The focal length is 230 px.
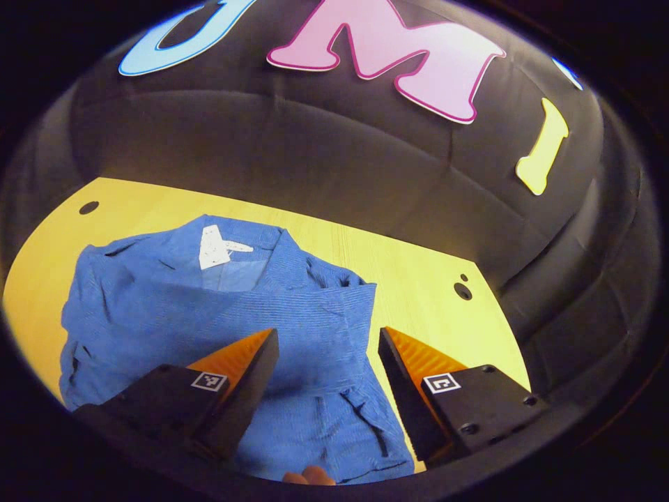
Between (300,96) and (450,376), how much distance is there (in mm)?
372

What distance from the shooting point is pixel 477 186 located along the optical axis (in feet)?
1.178

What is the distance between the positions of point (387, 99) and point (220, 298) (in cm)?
37.5

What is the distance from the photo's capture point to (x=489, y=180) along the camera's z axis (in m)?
0.346

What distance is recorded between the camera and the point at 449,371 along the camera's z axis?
0.087 metres

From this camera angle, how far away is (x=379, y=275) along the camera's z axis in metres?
0.371

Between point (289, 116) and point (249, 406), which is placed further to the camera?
point (289, 116)

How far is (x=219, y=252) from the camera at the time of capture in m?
0.282

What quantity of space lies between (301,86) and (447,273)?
0.487 metres

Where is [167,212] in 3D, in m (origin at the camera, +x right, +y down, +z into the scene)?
(-0.293, -0.080, 0.307)

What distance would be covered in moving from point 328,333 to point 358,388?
3.27 inches

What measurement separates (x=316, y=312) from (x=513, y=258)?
0.640 m

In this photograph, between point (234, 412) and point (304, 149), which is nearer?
point (234, 412)

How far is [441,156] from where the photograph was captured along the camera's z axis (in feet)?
1.045

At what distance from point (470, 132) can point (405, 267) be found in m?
0.312

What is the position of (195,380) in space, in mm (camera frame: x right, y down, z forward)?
(-61, 64, 68)

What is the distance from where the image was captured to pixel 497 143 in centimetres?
28.2

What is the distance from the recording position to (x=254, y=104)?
9.77 inches

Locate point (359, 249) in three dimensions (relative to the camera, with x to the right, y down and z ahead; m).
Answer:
(0.045, -0.004, 0.406)

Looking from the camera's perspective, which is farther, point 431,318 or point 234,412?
point 431,318

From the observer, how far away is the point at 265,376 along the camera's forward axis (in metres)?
0.115

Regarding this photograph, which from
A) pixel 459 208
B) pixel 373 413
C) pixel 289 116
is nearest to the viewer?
pixel 373 413

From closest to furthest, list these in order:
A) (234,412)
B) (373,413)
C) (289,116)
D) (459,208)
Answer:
(234,412), (373,413), (289,116), (459,208)
